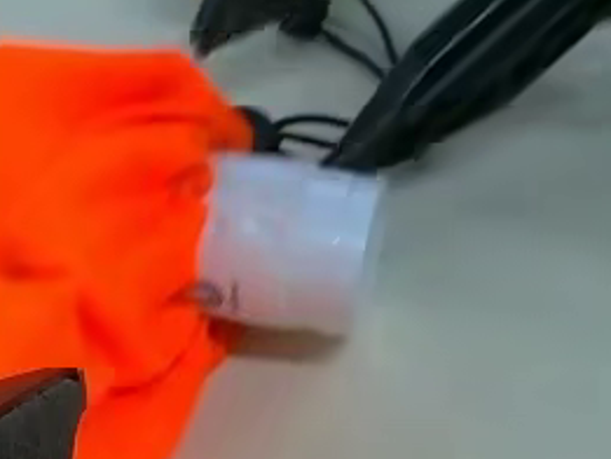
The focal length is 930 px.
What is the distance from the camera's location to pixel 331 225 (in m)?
0.165

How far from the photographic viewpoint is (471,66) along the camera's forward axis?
0.649 feet

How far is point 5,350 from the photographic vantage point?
134 mm

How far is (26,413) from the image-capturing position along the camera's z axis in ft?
0.280

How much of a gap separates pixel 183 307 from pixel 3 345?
0.037 m

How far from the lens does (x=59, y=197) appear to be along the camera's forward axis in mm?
153

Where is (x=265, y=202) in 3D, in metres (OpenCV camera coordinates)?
(-0.007, -0.004, 0.168)

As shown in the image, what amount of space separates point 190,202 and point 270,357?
0.033 metres

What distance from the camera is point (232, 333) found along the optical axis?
0.180m

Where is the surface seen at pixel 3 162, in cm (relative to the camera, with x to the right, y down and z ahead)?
(-5.0, -1.1, 15.6)

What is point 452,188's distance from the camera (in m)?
0.218

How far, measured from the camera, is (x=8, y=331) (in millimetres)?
135

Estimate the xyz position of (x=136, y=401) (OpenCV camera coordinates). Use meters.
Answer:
(-0.028, 0.029, 0.153)

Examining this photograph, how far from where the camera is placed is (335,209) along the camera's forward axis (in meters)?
0.167

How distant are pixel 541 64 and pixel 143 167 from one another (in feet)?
0.316
